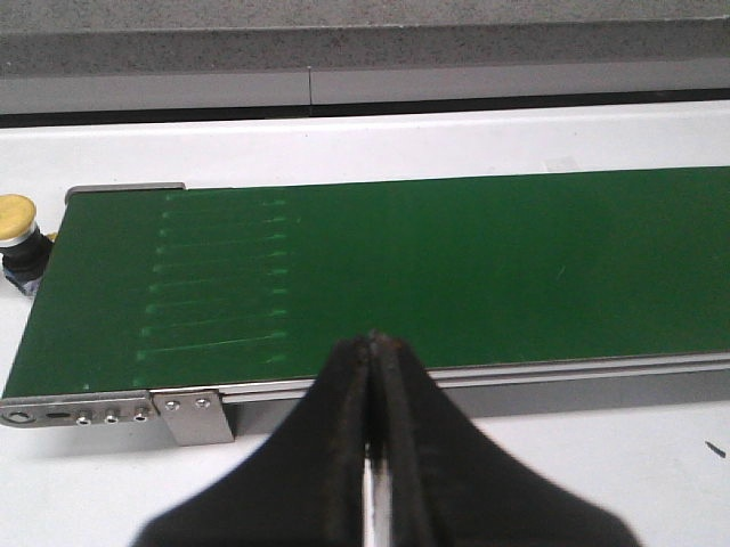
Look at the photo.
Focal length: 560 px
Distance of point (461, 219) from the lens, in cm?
37.3 cm from the camera.
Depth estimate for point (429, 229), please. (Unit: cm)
Looks like 36.7 cm.
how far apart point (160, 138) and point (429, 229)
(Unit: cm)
My estimate is 28.8 cm.
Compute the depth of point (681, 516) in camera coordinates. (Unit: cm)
32.3 cm.
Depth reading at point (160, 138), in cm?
51.5 cm from the camera.
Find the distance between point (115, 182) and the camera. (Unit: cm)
Looks like 47.8 cm.
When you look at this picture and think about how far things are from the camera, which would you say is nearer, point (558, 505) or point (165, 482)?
Point (558, 505), it seems.
